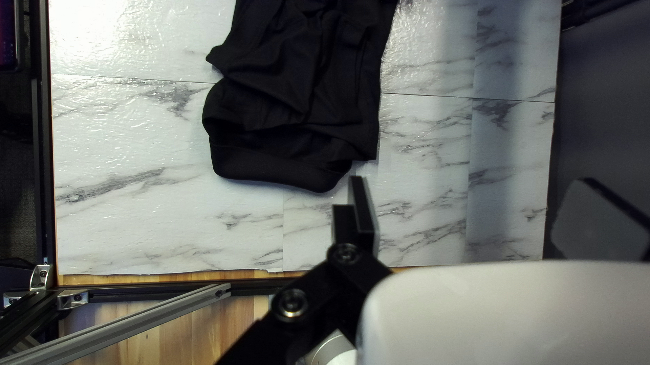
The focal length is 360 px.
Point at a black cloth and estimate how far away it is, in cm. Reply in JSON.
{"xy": [292, 106], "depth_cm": 48.9}
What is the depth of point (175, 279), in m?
0.514
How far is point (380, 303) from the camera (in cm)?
7.2
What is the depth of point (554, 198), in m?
0.637
